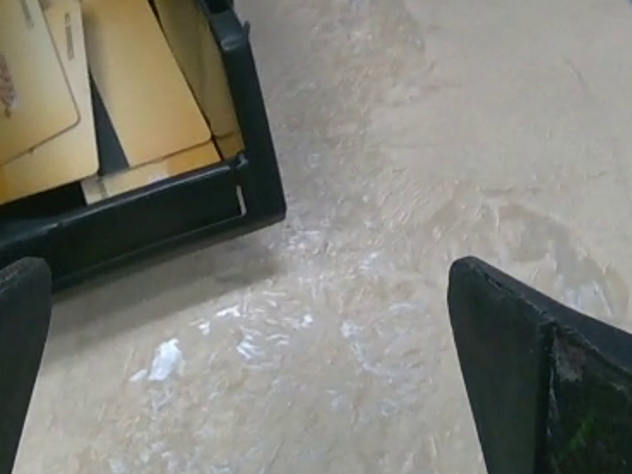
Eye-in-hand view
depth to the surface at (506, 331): 12.2 cm
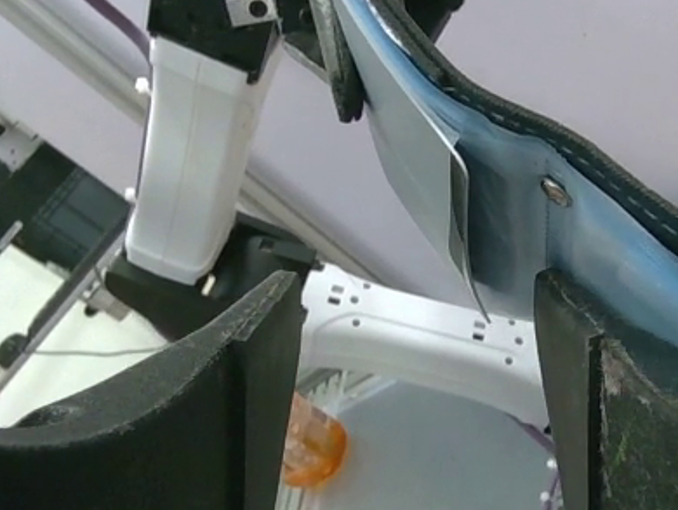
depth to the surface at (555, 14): 60.2 cm
